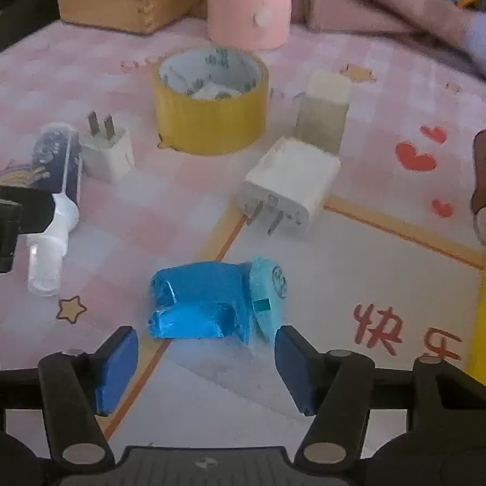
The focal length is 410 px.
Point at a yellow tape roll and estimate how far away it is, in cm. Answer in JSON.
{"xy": [231, 113], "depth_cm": 25.7}
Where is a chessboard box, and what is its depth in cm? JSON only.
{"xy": [148, 9], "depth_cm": 39.2}
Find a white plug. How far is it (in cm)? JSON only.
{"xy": [106, 153], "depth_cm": 24.5}
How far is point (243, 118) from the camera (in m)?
0.264
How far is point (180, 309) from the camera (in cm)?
17.8
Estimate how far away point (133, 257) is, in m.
0.225
